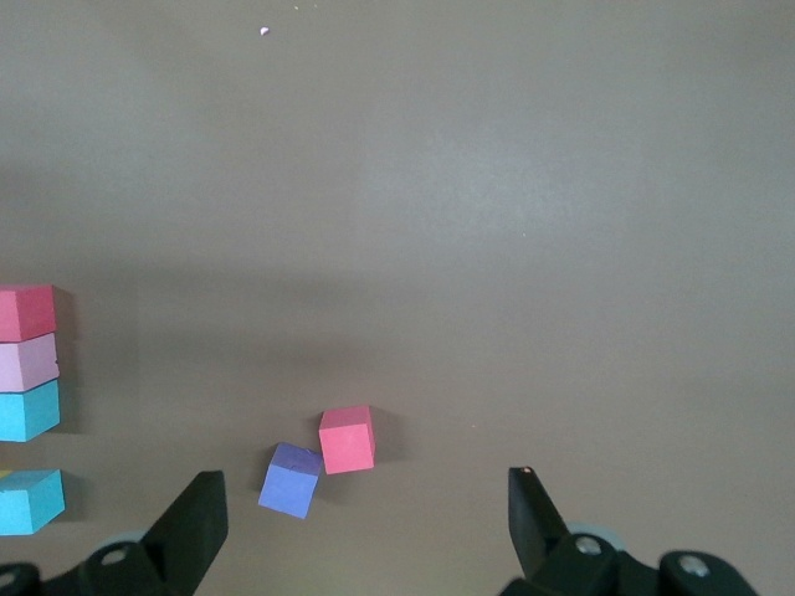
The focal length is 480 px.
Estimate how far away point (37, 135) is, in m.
0.584
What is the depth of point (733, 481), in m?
0.648
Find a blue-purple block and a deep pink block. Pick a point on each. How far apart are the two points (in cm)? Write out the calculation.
Blue-purple block: at (293, 471), depth ≈ 58.7 cm
Deep pink block: at (345, 427), depth ≈ 57.7 cm
Offset across the image ≈ 8.6 cm
Depth offset = 58.7 - 57.7 = 1.0 cm
Total distance = √(offset across the image² + depth offset²) = √(8.6² + 1.0²) = 8.7 cm
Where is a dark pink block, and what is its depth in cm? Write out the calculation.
Location: (26, 304)
Opposite edges: (27, 286), (27, 339)
Size in pixels = 339 - 286 = 53 px
Actual size ≈ 6.5 cm
Depth = focal length × actual size / size in pixels = 480 × 6.5 / 53 = 58.9 cm
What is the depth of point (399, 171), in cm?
58.9
